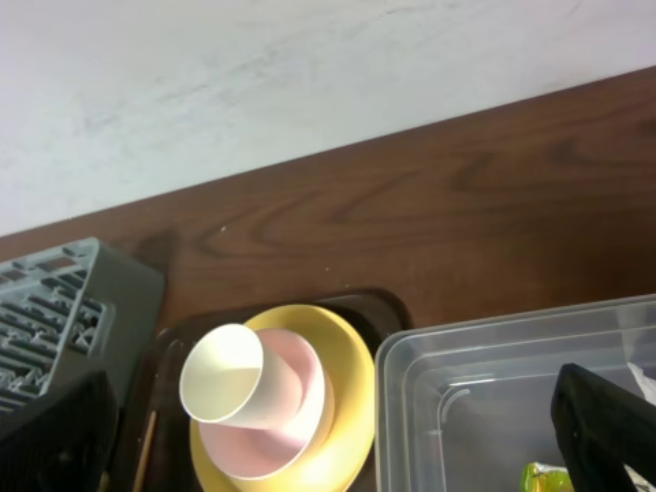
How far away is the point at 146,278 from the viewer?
532mm

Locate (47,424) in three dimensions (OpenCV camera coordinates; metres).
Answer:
(-0.048, 0.030, 0.074)

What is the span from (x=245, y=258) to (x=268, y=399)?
223 mm

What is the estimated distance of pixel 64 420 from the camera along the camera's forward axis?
0.260ft

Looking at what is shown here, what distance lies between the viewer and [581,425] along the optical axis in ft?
0.274

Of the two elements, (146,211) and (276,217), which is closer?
(276,217)

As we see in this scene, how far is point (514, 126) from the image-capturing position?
0.443 m

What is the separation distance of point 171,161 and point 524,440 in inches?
20.59

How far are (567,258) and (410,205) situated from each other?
0.154 m

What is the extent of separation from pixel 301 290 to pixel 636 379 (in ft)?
0.946

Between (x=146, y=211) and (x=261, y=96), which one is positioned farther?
(x=146, y=211)

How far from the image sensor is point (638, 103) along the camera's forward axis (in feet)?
1.296

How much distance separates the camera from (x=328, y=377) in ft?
1.253

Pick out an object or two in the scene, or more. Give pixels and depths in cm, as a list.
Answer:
- cream cup (227, 376): 34.2 cm
- pinkish cup (308, 405): 35.9 cm

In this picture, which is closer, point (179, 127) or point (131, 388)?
point (131, 388)

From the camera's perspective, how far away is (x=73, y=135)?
1.908 feet

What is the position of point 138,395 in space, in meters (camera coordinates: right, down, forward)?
(-0.205, 0.162, 0.478)

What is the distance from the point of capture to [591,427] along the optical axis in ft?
0.262
